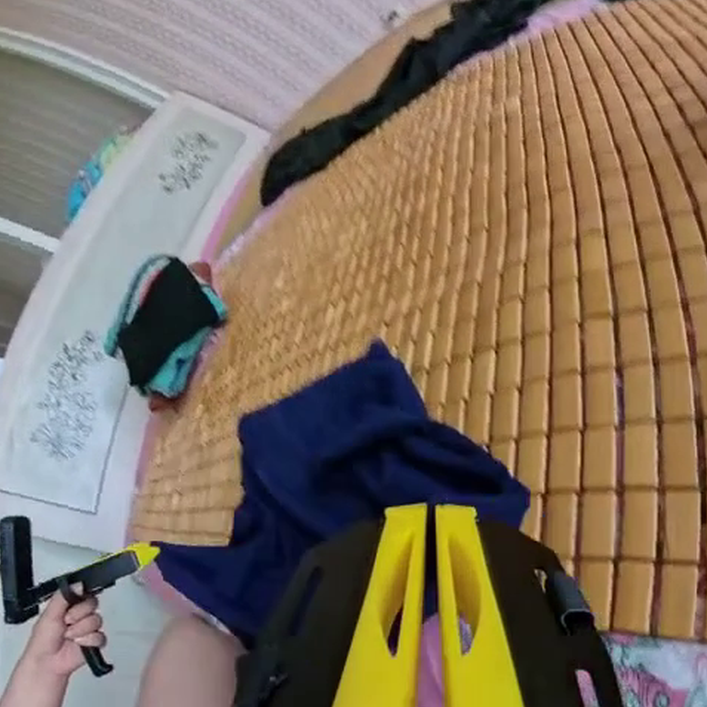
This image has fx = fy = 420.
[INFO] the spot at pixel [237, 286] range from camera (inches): 39
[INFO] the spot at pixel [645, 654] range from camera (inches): 5
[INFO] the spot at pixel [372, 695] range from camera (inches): 2
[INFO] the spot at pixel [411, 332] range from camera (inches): 15
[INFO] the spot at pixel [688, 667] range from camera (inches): 4
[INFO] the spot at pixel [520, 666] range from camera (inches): 2
